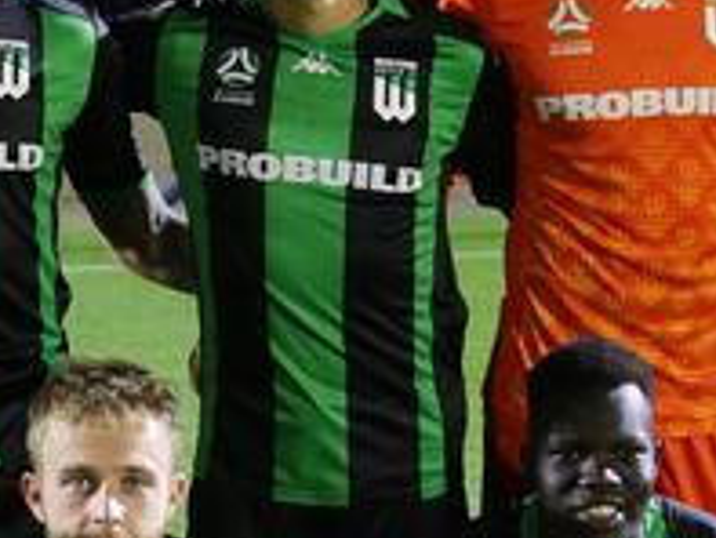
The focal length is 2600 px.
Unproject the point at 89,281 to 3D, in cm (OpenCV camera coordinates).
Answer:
(-121, 6, 1170)

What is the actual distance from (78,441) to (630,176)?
1006 millimetres

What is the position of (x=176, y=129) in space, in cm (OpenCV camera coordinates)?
(-27, -21, 383)

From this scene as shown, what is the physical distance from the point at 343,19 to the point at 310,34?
0.05 meters

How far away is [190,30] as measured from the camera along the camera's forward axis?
12.6ft

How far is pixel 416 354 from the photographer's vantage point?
3.82 metres

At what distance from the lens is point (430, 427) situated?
3.82 metres

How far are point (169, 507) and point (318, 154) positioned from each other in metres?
0.63

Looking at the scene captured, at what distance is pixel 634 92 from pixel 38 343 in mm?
944

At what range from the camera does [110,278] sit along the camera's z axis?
38.8 ft

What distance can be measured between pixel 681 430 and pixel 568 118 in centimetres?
49

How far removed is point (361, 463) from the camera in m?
3.77

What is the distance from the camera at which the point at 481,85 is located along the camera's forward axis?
386 centimetres

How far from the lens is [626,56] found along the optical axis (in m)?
3.86

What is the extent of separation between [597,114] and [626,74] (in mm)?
72

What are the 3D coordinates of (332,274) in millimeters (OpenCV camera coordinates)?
(-37, 8, 3771)

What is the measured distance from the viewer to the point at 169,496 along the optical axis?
3371 millimetres

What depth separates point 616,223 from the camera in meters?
3.86
